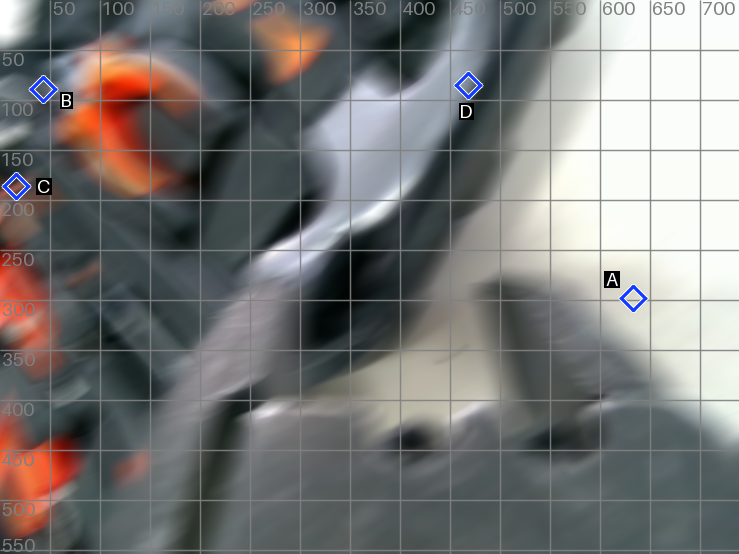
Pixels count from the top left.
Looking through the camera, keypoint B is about twenty-one centimetres away.
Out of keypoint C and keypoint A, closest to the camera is keypoint A.
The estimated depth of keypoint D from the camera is ten centimetres.
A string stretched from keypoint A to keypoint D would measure six centimetres.
